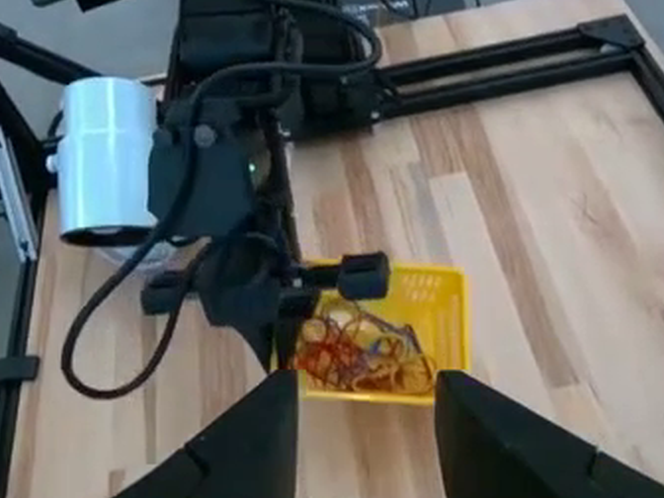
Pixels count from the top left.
The sideways correction needed to align the end effector with the yellow basket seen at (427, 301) is 0.091 metres to the right.
Counting only the direction the gripper points, the yellow basket is ahead of the jaw tips by 0.410 metres.
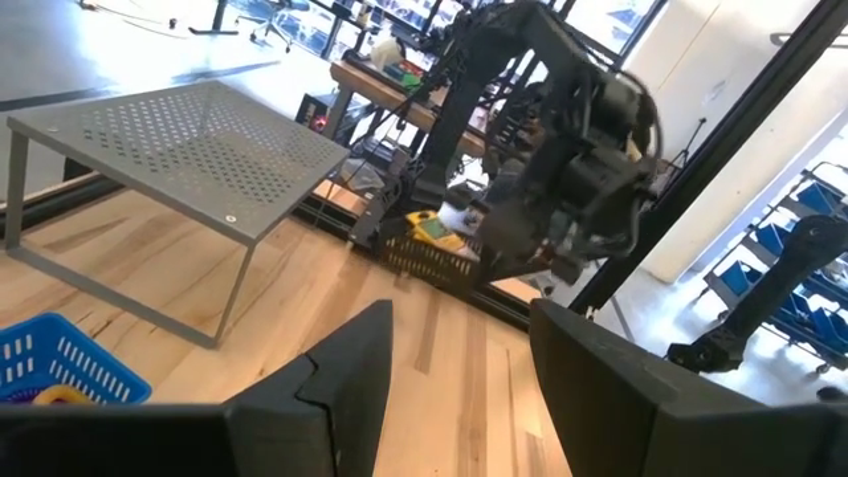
The sideways correction needed to align the end effector with the blue basket seen at (51, 357) is 0.321 metres to the left.
Counting only the direction the gripper points, the blue basket seen at (51, 357) is ahead of the jaw tips by 0.199 metres.
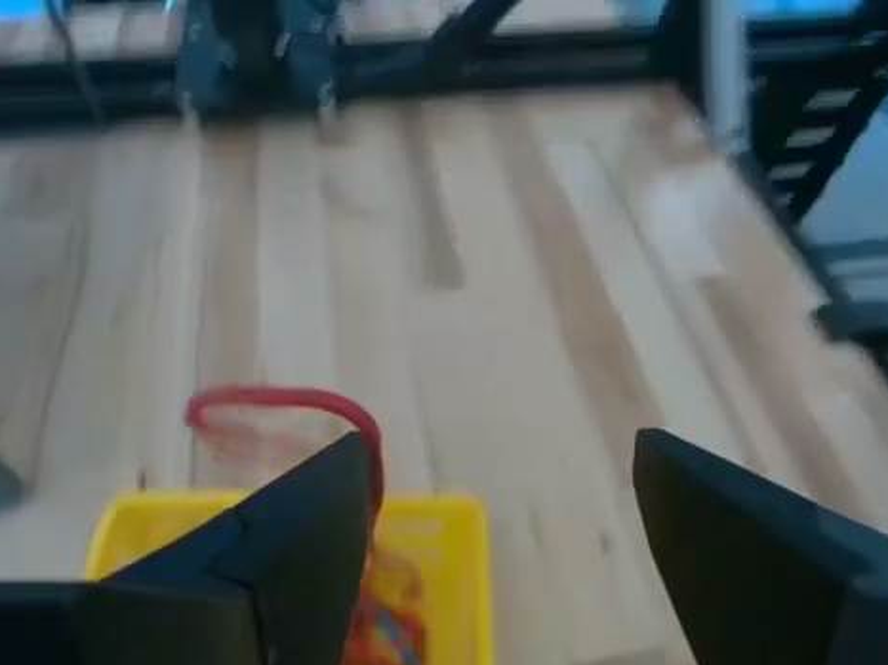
The sideways correction needed to align the end effector with the yellow basket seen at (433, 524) is 0.020 metres to the left.
Counting only the direction the gripper points, the yellow basket is ahead of the jaw tips by 0.127 metres.
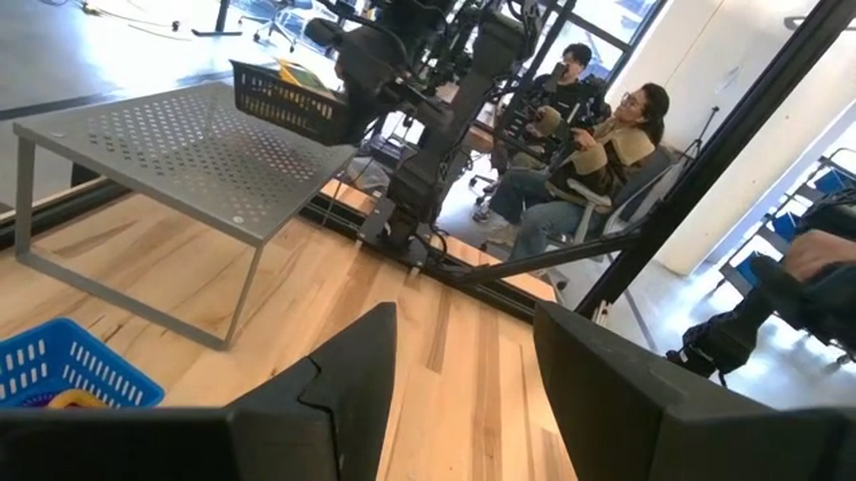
The sideways correction needed to align the end effector with the blue basket seen at (55, 360) is 0.320 metres to the left.
Counting only the direction the gripper points, the blue basket seen at (55, 360) is ahead of the jaw tips by 0.201 metres.
